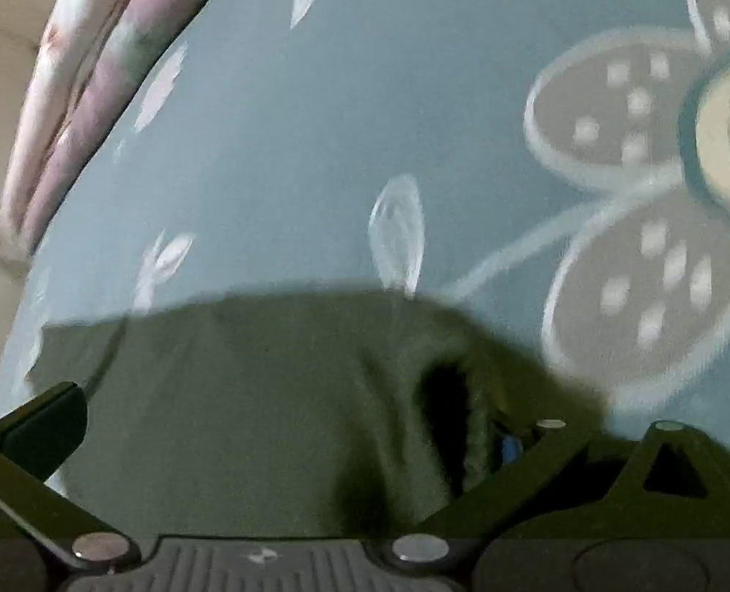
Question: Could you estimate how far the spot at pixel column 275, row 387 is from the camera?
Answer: 22.3 centimetres

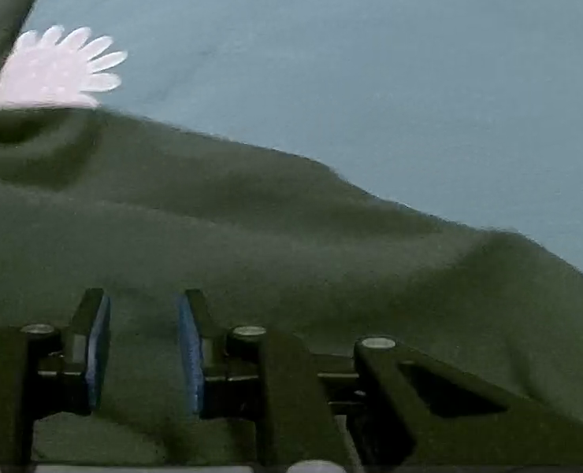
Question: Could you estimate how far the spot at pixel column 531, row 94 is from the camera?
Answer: 25.8 centimetres

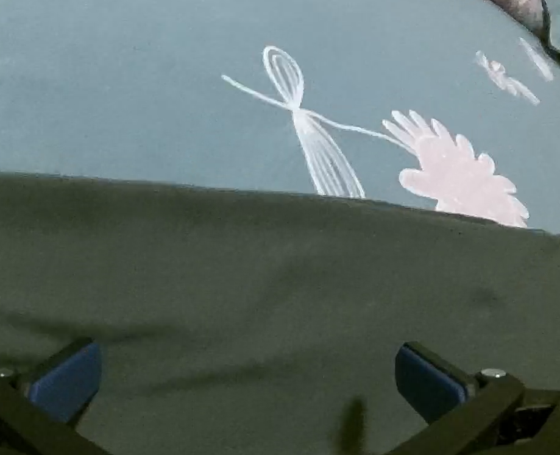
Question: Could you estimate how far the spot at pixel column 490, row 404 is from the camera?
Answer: 8.4 centimetres

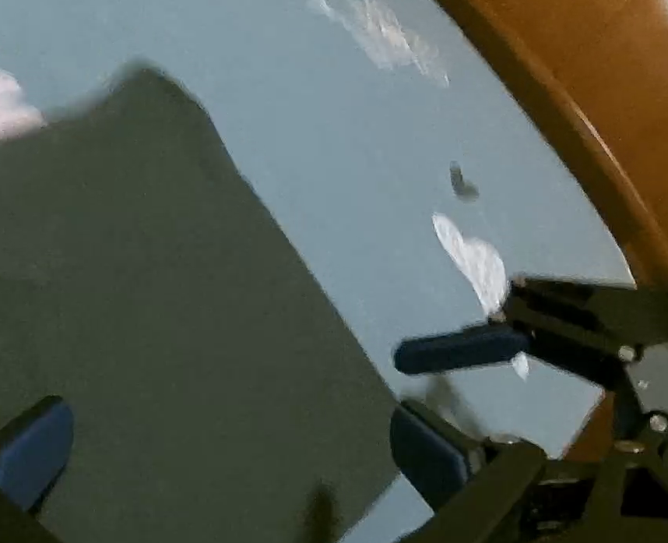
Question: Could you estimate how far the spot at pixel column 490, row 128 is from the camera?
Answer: 69.1 centimetres

